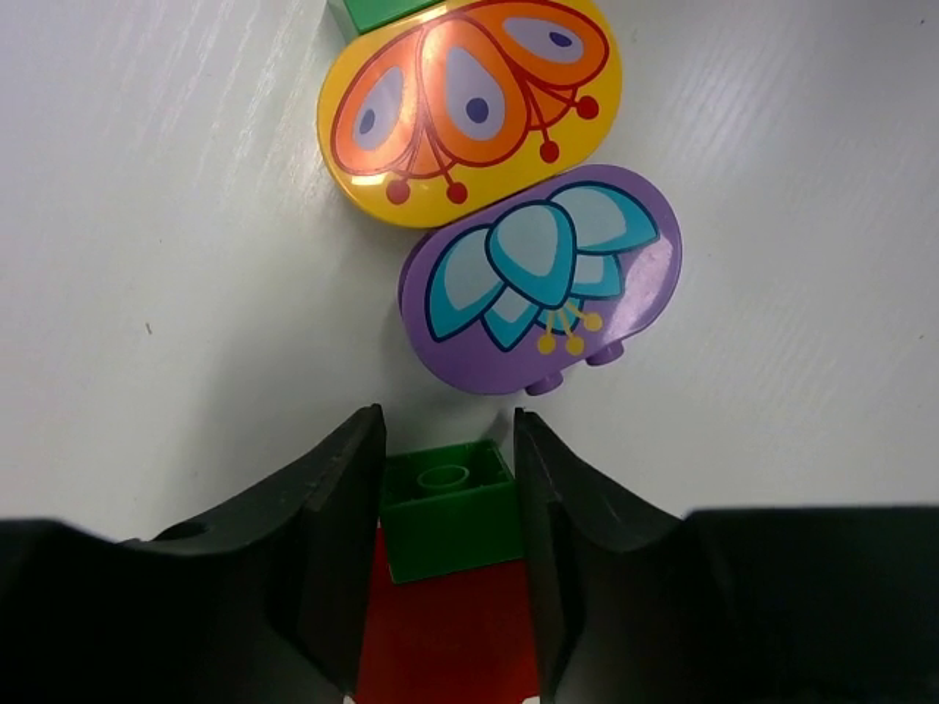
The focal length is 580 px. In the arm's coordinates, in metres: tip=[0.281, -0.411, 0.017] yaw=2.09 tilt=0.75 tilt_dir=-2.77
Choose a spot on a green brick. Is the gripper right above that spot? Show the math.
Green brick: at (448, 497)
Where the gripper would land: (446, 418)
Error right in the picture ≈ -0.002 m
Error up in the picture ≈ -0.012 m
Picture right, in the arm's axes = (cos(yaw), sin(yaw)) = (cos(2.09), sin(2.09)) = (-0.496, 0.868)
Picture up, in the arm's axes = (-sin(yaw), cos(yaw)) = (-0.868, -0.496)
Move = error right × picture right + error up × picture up = -0.002 × (-0.496, 0.868) + (-0.012) × (-0.868, -0.496) = (0.011, 0.004) m
Target = tip + move = (0.281, -0.411) + (0.011, 0.004) = (0.292, -0.407) m
Length of the move = √(0.011² + 0.004²) = 0.012 m
Lined up (within 0.02 m)? 0.012 < 0.02, so yes
